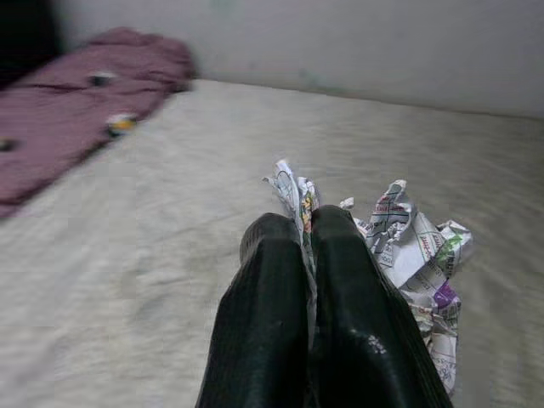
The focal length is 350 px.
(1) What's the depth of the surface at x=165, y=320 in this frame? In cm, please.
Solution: I'd estimate 48.1 cm.
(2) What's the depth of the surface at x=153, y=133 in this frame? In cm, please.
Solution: I'd estimate 91.6 cm.
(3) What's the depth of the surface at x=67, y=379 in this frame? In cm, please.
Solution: I'd estimate 41.3 cm.
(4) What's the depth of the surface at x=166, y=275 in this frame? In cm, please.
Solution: I'd estimate 54.3 cm.
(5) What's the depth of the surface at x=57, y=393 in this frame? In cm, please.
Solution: I'd estimate 40.1 cm.
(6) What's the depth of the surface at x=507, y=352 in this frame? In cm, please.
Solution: I'd estimate 46.5 cm.
